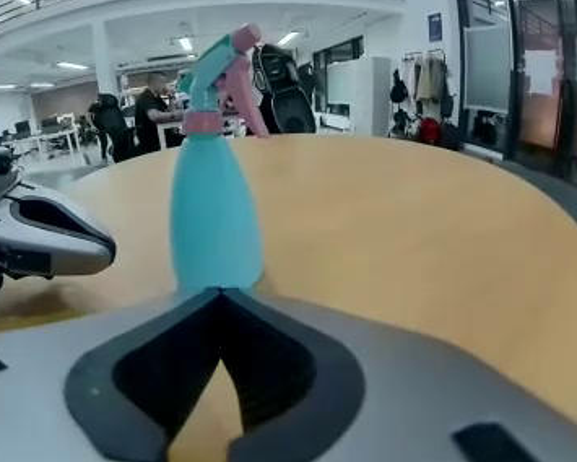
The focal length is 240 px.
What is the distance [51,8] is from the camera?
59.40 inches

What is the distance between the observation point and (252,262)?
0.19 m

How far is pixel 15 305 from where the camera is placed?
0.15 meters

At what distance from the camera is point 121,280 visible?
0.689 feet

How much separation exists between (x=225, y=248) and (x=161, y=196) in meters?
0.31

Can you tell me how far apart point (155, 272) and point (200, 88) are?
0.19 metres

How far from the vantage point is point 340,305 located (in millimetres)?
211

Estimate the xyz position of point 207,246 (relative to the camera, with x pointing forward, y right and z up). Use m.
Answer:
(0.147, -0.049, -0.011)

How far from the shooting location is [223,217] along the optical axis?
0.15 metres

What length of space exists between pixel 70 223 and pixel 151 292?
0.10 metres

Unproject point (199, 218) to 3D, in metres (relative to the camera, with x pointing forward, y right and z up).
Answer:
(0.140, -0.053, 0.006)

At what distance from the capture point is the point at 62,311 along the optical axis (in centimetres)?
16.3

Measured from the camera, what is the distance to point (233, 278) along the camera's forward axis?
16.9cm

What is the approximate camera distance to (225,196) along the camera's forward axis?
14.3 cm

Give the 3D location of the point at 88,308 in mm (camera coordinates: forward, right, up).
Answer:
(173, -169, -80)
